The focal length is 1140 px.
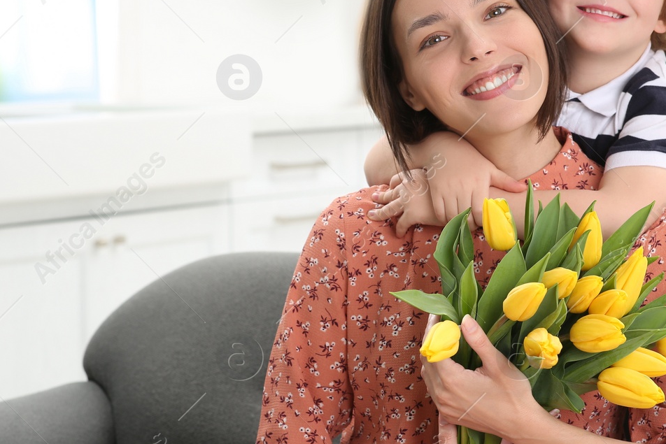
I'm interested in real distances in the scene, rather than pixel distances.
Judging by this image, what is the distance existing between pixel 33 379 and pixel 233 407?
1.20 metres

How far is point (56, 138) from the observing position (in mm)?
2674

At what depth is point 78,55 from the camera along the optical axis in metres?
3.59

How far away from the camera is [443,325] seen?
1006 mm

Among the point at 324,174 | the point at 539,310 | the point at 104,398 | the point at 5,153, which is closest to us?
the point at 539,310

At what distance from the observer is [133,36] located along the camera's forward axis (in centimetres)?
353

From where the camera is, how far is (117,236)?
288 centimetres

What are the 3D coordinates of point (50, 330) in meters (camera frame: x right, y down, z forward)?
(-0.68, 0.26, 2.79)

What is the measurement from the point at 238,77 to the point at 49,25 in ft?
2.03

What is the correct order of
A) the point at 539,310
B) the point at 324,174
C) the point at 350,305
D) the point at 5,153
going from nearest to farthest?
the point at 539,310 → the point at 350,305 → the point at 5,153 → the point at 324,174

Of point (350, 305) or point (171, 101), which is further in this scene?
point (171, 101)

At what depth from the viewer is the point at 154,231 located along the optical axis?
2.95m

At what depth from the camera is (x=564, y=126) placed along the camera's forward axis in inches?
53.2

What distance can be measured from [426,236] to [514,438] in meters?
0.29

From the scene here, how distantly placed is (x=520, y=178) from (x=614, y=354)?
1.05ft

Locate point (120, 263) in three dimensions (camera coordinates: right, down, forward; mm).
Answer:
(-536, 106, 2906)

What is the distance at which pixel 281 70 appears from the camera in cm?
385

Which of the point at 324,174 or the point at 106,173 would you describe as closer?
the point at 106,173

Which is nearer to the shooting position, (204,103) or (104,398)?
(104,398)

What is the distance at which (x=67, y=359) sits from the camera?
9.30 ft

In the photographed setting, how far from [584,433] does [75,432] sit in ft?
2.90

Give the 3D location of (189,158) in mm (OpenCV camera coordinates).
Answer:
(-365, -162, 2919)

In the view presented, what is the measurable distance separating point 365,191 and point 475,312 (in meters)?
0.34
